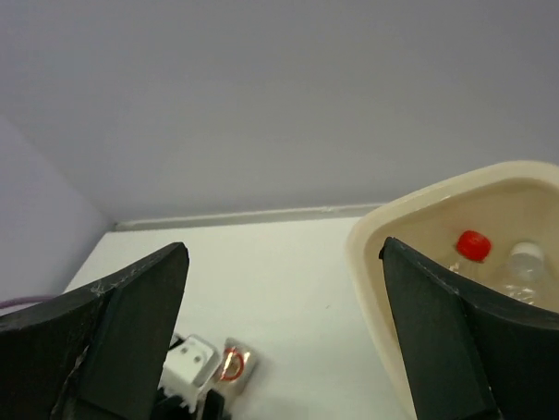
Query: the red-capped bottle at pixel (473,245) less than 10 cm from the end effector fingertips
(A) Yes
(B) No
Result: (B) No
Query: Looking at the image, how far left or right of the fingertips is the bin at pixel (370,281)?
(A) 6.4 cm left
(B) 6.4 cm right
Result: (B) 6.4 cm right
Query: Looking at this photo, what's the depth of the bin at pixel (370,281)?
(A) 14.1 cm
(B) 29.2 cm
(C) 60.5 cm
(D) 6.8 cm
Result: (B) 29.2 cm
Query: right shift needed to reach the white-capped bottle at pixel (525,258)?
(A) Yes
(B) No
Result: (A) Yes
